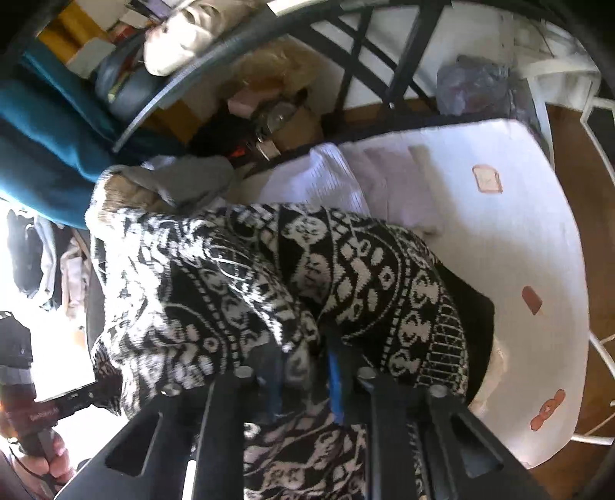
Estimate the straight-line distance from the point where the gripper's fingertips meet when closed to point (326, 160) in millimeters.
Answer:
203

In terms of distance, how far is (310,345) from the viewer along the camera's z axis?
0.101 metres

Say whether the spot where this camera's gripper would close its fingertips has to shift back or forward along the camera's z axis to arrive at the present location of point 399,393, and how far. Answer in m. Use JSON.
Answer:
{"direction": "back", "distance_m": 0.064}

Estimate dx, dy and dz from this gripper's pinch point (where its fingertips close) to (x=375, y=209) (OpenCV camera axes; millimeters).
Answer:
(74, -93, 110)

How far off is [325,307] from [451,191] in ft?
0.741

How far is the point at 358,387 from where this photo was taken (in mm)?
73

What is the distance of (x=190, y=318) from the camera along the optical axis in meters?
0.117

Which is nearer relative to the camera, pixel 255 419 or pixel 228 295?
pixel 255 419

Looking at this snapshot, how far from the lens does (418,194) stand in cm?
24.6

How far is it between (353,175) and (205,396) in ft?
0.801

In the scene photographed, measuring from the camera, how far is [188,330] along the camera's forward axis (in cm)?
11.5

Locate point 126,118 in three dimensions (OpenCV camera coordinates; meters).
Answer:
(-0.399, -0.323, 0.337)

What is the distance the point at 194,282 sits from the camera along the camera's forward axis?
12.1 centimetres

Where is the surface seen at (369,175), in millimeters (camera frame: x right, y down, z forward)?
(75, -101, 256)

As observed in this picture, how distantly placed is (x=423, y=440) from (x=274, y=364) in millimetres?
62

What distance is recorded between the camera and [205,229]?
11.2 cm

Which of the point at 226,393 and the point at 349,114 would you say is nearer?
the point at 226,393

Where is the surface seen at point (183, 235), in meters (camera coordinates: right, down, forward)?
(-0.066, -0.015, 0.116)

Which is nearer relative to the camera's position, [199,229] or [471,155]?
[199,229]

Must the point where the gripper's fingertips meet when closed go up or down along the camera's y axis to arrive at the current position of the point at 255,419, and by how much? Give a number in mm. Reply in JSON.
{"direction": "down", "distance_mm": 22}

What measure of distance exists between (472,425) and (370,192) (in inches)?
9.38

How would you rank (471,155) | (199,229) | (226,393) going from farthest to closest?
(471,155) → (199,229) → (226,393)

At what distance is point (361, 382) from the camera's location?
73mm

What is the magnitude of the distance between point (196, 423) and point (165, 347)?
6.7 cm

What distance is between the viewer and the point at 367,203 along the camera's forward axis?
0.785 feet

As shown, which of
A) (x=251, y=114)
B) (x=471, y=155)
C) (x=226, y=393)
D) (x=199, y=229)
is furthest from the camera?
(x=251, y=114)

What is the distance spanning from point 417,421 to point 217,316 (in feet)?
0.353
